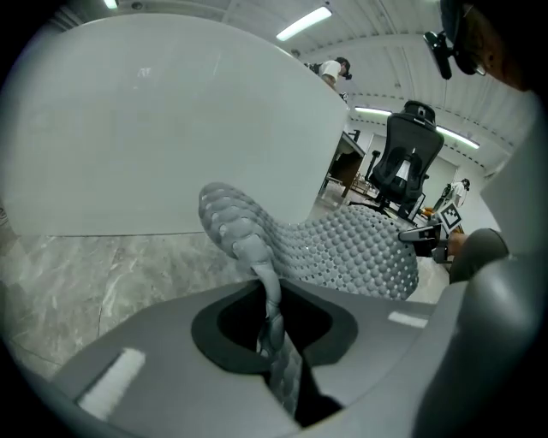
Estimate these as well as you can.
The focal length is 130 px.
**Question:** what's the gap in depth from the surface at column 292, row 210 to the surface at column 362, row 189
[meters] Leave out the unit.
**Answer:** 4.039

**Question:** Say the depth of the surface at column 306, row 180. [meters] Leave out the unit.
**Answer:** 0.520

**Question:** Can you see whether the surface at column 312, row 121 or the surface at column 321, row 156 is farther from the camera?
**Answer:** surface at column 321, row 156

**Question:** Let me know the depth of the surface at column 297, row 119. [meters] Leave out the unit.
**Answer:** 0.354

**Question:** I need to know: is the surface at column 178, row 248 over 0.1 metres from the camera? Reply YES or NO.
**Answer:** YES.

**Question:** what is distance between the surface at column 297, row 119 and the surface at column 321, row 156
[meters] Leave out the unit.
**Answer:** 0.197

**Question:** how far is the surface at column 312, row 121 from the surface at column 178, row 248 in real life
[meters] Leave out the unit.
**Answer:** 0.587

